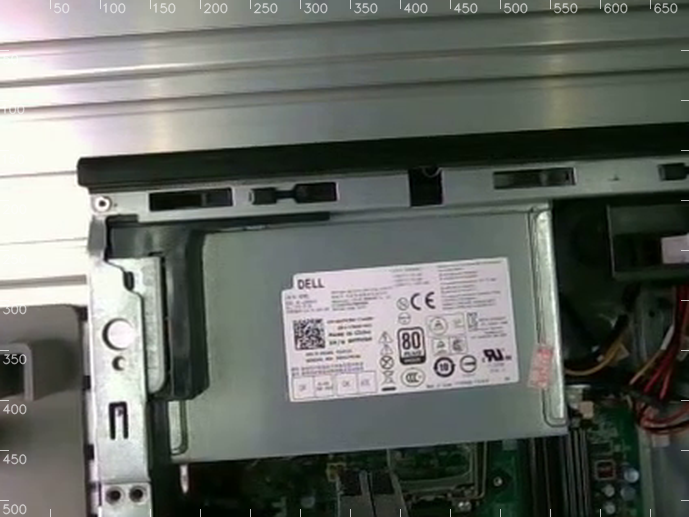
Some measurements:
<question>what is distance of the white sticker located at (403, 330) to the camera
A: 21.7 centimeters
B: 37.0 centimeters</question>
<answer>A</answer>
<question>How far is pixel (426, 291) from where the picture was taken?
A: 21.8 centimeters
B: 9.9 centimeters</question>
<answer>A</answer>
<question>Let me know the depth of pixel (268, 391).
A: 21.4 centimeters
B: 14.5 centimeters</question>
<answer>A</answer>
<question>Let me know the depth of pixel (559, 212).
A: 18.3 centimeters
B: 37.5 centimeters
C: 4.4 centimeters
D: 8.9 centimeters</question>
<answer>B</answer>
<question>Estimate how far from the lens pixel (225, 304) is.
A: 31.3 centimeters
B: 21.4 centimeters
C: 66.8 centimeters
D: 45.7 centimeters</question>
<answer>B</answer>
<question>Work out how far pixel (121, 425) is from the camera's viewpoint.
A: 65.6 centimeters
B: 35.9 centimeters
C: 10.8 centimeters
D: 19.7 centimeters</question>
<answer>D</answer>
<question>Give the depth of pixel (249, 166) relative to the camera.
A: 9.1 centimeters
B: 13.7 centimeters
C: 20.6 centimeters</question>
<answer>C</answer>
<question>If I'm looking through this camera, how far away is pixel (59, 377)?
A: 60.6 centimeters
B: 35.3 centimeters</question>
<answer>B</answer>
